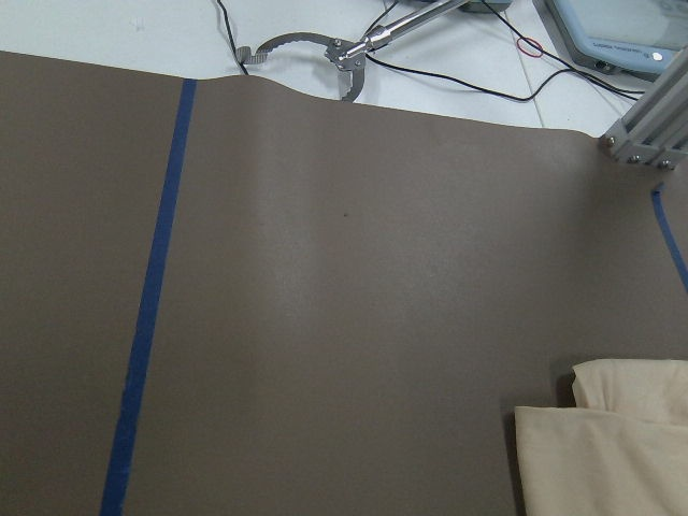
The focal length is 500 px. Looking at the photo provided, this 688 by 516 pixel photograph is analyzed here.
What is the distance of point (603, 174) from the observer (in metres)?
0.440

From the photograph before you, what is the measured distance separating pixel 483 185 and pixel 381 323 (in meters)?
0.157

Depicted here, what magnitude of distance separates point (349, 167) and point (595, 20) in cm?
57.8

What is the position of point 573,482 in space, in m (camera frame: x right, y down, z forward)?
(0.134, 0.130, 0.292)

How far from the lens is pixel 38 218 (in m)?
0.302

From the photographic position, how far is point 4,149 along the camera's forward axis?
12.62 inches

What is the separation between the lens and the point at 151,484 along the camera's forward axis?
0.244m

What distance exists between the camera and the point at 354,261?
33.6cm

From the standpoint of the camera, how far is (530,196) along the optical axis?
0.406m

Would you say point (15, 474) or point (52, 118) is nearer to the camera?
point (15, 474)

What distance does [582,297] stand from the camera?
365 mm

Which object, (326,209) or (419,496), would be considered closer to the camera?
(419,496)

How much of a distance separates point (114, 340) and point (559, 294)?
296 mm

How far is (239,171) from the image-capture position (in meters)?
0.353

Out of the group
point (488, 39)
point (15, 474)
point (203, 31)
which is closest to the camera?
point (15, 474)

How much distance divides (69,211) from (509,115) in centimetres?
51.2

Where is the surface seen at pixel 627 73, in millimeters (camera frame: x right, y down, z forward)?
(411, -273, 724)

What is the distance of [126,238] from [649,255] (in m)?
0.392

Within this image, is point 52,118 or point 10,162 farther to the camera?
point 52,118

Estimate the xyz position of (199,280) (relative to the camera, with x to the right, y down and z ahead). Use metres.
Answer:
(-0.088, 0.012, 0.305)

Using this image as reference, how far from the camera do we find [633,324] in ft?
1.193

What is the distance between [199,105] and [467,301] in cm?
24.3

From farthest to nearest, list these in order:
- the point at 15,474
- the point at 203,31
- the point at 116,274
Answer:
the point at 203,31, the point at 116,274, the point at 15,474
